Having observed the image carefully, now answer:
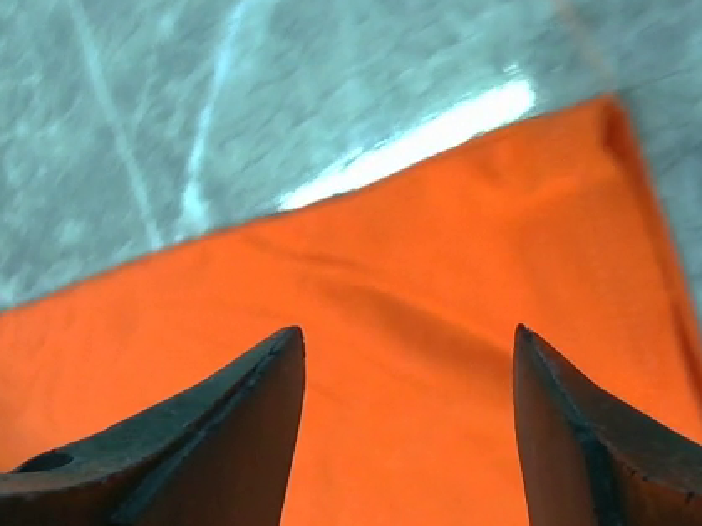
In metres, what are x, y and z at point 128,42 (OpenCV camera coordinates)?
(-0.083, -0.083, 0.258)

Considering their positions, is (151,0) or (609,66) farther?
(151,0)

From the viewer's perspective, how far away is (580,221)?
0.190 metres

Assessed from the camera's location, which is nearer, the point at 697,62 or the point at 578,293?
the point at 697,62

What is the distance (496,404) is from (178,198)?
147mm

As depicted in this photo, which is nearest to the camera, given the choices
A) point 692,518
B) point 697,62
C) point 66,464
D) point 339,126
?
point 692,518

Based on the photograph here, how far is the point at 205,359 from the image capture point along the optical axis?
292 millimetres

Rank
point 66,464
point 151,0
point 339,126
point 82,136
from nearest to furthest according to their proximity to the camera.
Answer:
point 66,464, point 339,126, point 151,0, point 82,136

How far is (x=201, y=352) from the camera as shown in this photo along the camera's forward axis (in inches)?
11.48

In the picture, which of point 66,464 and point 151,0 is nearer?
point 66,464

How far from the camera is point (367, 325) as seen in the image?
0.242m

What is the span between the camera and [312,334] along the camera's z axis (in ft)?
0.840

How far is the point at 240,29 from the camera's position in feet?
0.755

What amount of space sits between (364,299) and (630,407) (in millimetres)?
150

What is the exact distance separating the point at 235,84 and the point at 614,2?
13.1 centimetres

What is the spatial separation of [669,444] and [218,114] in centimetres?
20.4

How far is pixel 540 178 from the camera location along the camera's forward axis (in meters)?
0.192

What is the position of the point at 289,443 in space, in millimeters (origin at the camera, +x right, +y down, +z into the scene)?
(-12, 37, 136)

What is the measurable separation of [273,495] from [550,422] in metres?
0.055

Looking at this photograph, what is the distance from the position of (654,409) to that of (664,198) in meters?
0.067

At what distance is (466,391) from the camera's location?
0.751 ft

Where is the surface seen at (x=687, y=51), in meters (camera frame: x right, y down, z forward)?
(0.087, -0.055, 0.162)

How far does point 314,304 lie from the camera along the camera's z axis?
0.251 metres
